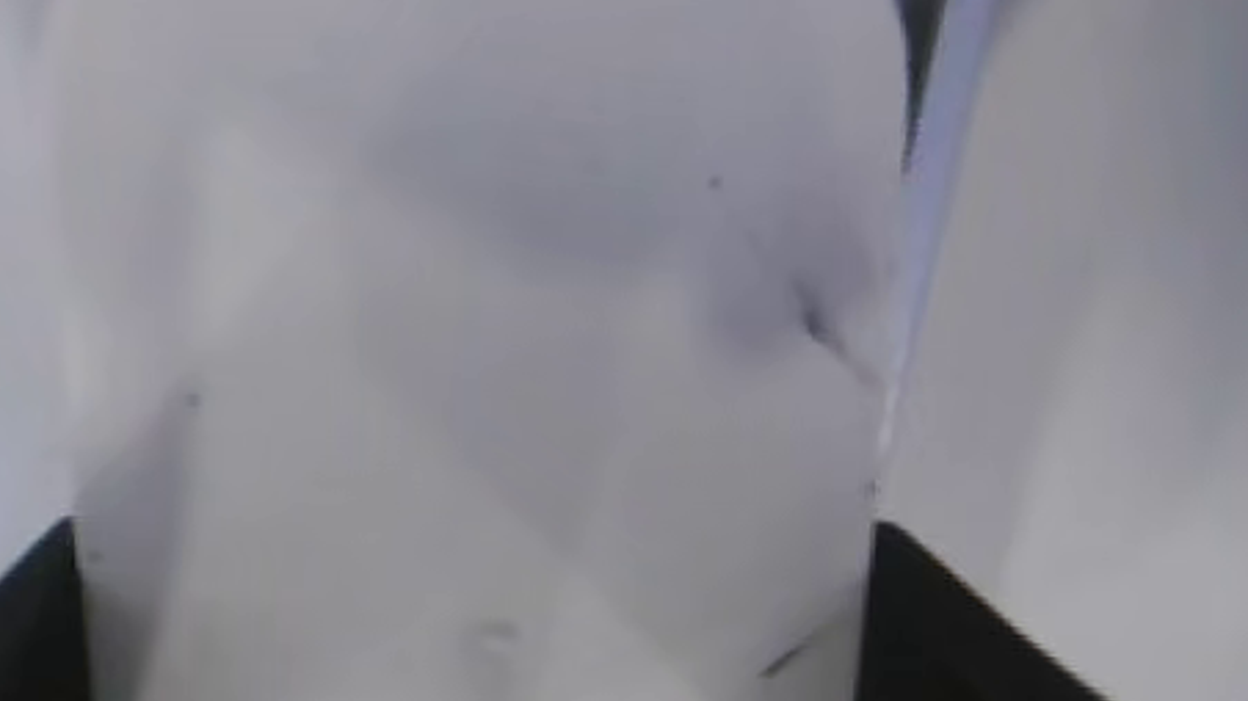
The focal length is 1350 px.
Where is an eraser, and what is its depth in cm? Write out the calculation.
Pixel: (481, 401)
Edge pixels: (92, 447), (873, 447)
Span in pixels = 873 - 92 = 781 px
Physical span ~ 5.8 cm
Distance from the camera = focal length * physical span / span in pixels = 1350 * 5.8 / 781 = 10.0 cm
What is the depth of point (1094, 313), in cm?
14.4
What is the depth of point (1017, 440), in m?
0.152
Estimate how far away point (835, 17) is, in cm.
9.3
